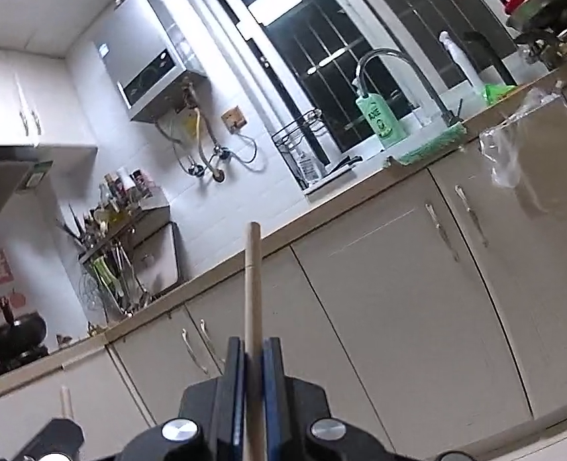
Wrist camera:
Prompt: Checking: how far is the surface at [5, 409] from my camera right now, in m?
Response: 0.863 m

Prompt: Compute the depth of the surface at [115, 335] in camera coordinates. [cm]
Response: 128.4 cm

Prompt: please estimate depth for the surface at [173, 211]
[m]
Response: 1.806 m

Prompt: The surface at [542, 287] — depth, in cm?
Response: 75.9 cm

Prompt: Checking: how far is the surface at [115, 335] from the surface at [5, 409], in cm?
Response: 48.4 cm

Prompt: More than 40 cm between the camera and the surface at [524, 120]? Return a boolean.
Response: true

